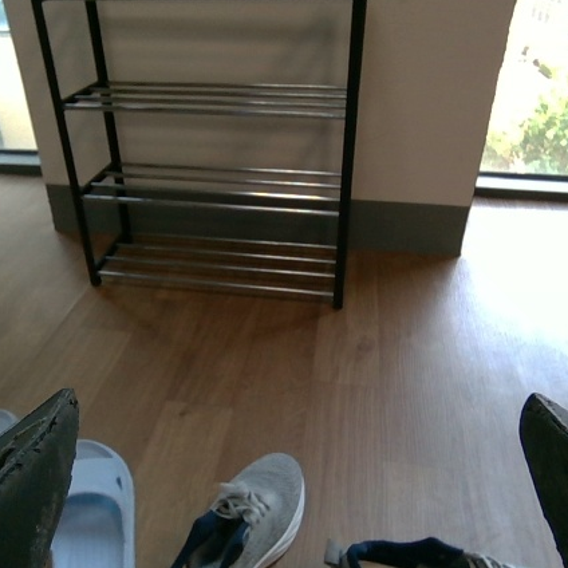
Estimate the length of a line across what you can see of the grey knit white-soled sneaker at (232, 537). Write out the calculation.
Physical size ~ 8.4 cm
Edge pixels: (202, 515), (269, 564)
Size in the image = sqrt((269 - 202)**2 + (564 - 515)**2) = 83 px
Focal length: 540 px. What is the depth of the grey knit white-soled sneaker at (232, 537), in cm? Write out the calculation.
Distance = focal length * physical size / size in the image = 540 * 8.4 / 83 = 54.7 cm
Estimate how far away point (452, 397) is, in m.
0.801
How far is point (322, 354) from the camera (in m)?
0.880
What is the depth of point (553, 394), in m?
0.806
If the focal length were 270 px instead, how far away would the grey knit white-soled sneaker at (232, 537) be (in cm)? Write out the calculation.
Distance = focal length * physical size / size in the image = 270 * 8.4 / 83 = 27.3 cm
